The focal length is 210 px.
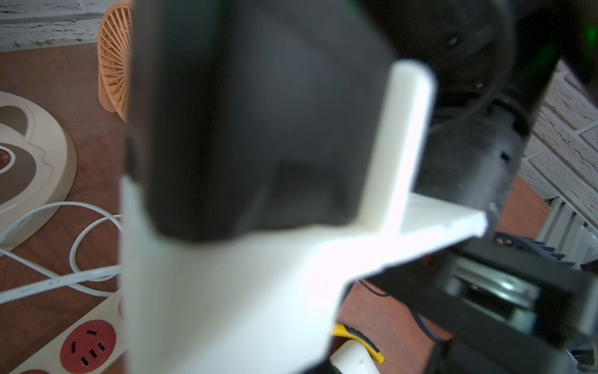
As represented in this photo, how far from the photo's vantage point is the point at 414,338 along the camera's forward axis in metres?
0.280

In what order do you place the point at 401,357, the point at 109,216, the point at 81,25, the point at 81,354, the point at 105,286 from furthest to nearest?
the point at 81,25, the point at 401,357, the point at 109,216, the point at 105,286, the point at 81,354

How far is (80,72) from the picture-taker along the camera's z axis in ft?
1.039

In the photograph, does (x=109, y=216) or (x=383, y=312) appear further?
(x=383, y=312)

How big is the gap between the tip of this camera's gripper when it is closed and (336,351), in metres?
0.201

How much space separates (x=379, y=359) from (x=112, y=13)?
459 millimetres

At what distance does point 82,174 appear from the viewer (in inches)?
10.10

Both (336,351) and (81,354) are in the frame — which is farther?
(336,351)

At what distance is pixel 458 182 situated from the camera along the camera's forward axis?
8.9 centimetres

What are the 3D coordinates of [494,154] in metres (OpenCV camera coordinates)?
(0.085, -0.015, 0.089)

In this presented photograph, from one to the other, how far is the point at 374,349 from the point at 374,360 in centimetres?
2.7

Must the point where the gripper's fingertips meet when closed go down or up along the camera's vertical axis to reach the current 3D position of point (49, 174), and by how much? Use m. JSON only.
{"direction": "up", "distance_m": 0.069}

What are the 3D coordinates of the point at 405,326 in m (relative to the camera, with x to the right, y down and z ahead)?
(0.150, 0.170, 0.284)

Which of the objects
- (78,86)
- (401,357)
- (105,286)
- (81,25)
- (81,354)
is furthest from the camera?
(81,25)

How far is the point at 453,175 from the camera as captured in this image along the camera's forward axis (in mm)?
91

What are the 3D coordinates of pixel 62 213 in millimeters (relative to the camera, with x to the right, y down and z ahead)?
(-260, 22, 234)

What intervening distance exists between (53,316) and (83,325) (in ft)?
0.149

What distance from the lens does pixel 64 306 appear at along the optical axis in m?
0.204

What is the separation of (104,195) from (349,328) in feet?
1.090

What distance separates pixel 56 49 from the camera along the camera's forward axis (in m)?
0.325

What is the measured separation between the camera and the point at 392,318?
0.283m

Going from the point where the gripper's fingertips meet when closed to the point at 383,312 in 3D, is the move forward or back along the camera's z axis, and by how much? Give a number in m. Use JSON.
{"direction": "forward", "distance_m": 0.188}

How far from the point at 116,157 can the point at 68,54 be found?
0.671ft

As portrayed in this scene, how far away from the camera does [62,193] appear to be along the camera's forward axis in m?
0.236

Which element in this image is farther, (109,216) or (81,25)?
(81,25)

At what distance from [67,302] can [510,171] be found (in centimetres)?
35.5

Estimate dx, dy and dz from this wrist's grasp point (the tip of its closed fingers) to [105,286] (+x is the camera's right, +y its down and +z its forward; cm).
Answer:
(-19.7, 4.1, 12.3)
